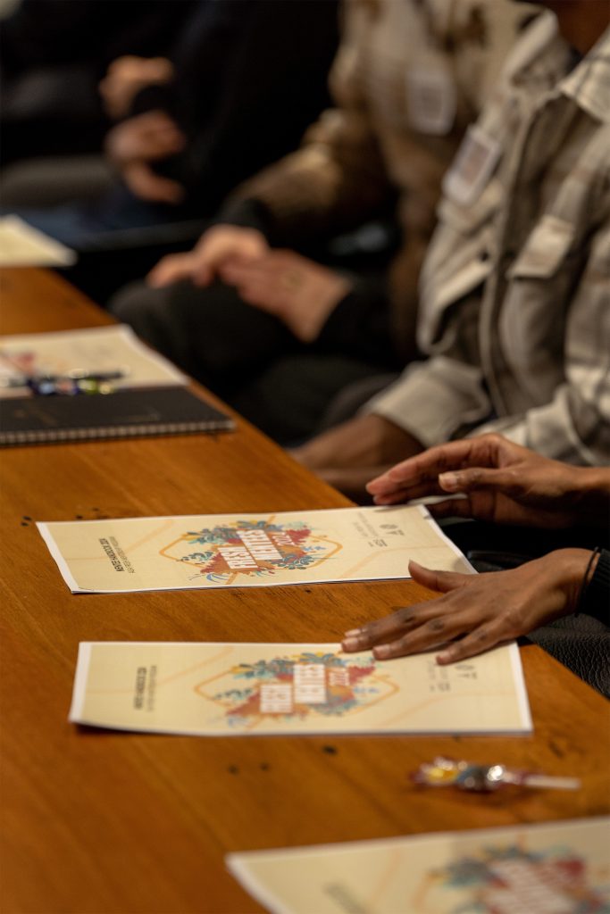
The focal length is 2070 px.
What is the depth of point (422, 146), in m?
2.534
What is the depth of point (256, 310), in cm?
254.6
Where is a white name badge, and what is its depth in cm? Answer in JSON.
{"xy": [472, 166], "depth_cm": 213.5}
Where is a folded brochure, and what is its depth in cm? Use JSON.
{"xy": [293, 689], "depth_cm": 129.2}
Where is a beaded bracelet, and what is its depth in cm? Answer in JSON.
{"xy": [586, 578], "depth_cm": 146.3}
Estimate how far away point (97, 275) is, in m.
2.862
